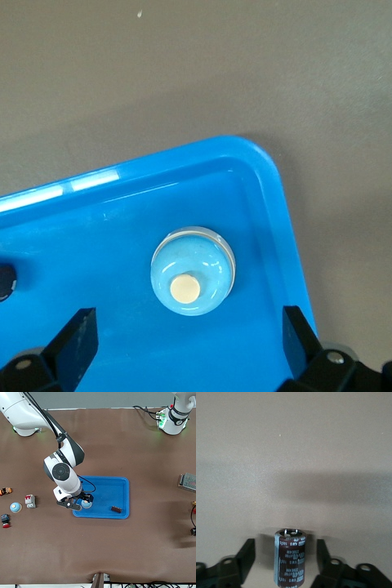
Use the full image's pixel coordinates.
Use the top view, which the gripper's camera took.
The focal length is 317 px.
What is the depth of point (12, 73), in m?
0.248
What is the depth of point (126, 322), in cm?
26.5
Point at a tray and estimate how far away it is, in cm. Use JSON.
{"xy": [290, 245], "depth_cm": 21.2}
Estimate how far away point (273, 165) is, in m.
0.205
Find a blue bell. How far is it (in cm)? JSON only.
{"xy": [192, 269], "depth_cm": 21.2}
